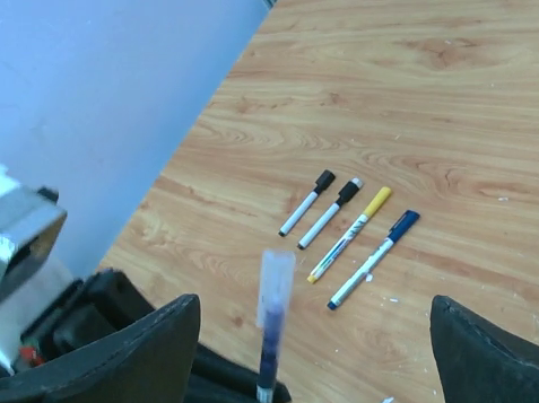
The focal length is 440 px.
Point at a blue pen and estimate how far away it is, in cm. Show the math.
Pixel: (409, 217)
Edge pixels: (329, 307), (415, 211)
Span in pixels = sqrt((415 - 329)**2 + (307 - 211)**2) = 129 px
Actual span ~ 13.9 cm
Depth = focal length * actual span / span in pixels = 440 * 13.9 / 129 = 47.4 cm
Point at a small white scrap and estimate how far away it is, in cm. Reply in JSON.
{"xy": [387, 402], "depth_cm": 40.8}
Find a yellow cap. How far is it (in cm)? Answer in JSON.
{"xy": [384, 193], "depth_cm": 51.0}
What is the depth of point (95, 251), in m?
0.790
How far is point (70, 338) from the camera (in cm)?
19.5
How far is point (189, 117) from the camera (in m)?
0.856
